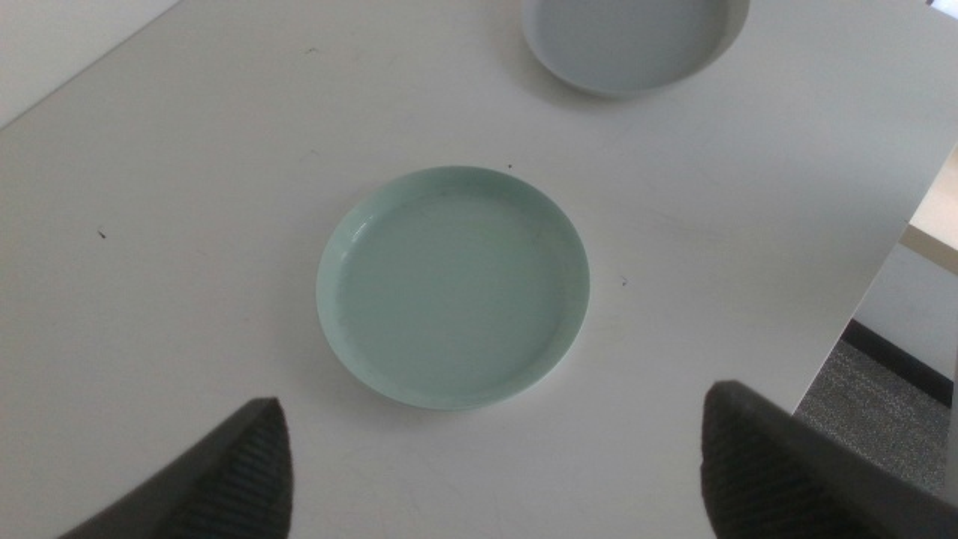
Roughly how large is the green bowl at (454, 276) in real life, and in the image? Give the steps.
True span ≈ 18.4 cm
Edges: (317, 275), (587, 300)
Apparent span = √((587 − 317)² + (300 − 275)²) = 271 px
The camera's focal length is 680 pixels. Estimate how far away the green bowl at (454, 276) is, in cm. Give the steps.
Distance from the camera = focal length × true span / apparent span = 680 × 18.4 / 271 = 46.2 cm
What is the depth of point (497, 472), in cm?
42.6
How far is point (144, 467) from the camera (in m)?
0.430
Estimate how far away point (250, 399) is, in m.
0.453
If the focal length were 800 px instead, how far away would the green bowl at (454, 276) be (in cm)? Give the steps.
Distance from the camera = focal length × true span / apparent span = 800 × 18.4 / 271 = 54.3 cm
